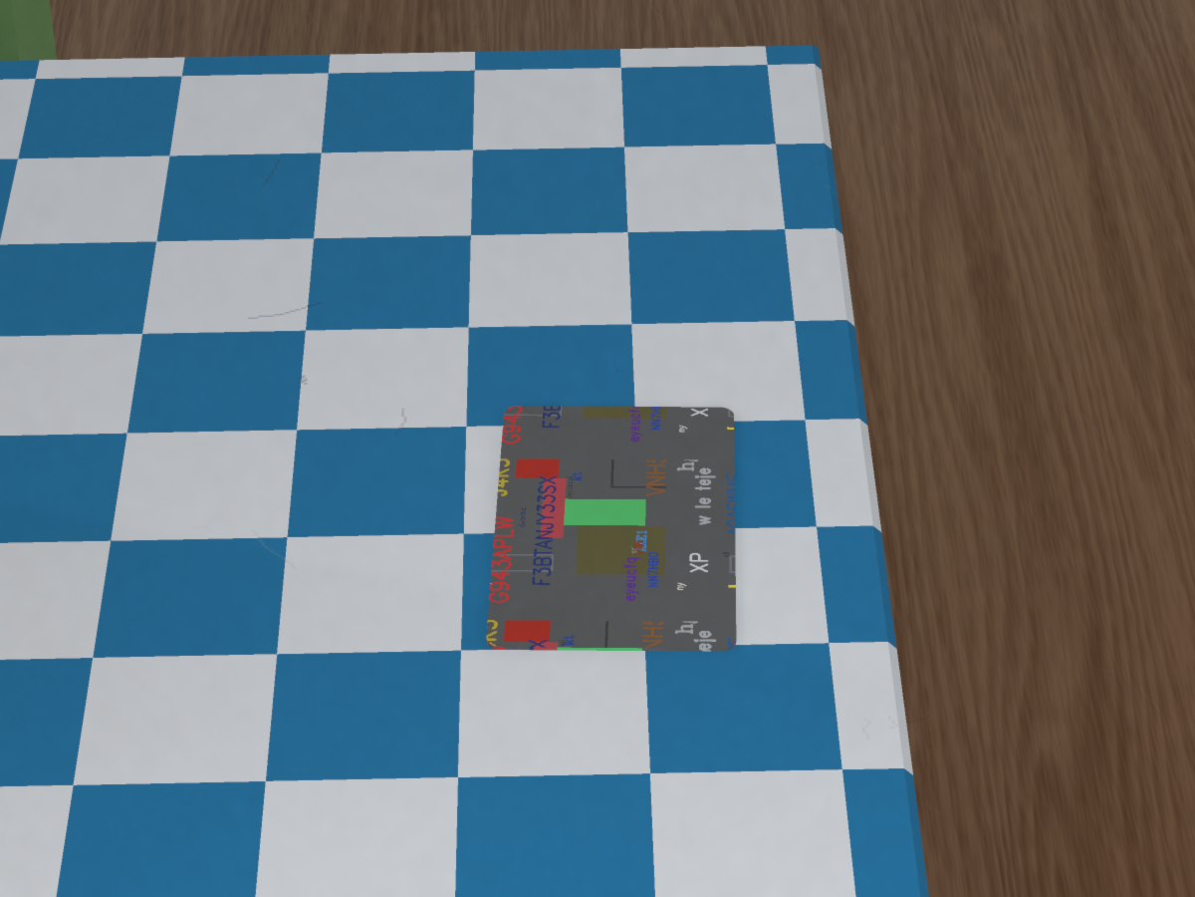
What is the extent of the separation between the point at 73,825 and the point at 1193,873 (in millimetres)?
1384

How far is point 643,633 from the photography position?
73.3cm

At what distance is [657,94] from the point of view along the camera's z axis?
908 millimetres

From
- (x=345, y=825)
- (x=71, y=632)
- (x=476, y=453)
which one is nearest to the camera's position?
(x=345, y=825)

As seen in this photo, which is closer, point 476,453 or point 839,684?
point 839,684

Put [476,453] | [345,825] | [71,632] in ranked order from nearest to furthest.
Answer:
1. [345,825]
2. [71,632]
3. [476,453]

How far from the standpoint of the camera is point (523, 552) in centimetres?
75.5

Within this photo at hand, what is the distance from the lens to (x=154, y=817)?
691 mm

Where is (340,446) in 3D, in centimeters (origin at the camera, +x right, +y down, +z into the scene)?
(-6.0, -0.1, 78.8)

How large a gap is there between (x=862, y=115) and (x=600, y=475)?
1.896 metres

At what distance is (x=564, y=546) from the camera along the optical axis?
75.7cm

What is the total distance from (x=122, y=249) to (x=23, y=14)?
1299 mm

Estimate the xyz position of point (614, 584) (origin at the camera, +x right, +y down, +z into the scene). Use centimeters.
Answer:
(0.4, 3.0, 74.6)

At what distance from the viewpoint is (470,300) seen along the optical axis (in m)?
0.834

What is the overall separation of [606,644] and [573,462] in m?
0.064

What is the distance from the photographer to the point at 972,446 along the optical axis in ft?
7.576

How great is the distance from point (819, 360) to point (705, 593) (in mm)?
92

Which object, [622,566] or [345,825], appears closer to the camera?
[345,825]

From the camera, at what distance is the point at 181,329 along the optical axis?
82.5 cm

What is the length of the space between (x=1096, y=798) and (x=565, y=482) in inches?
51.70

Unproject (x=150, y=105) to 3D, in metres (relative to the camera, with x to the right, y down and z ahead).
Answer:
(-0.120, -0.092, 0.907)

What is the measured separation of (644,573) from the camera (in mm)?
749
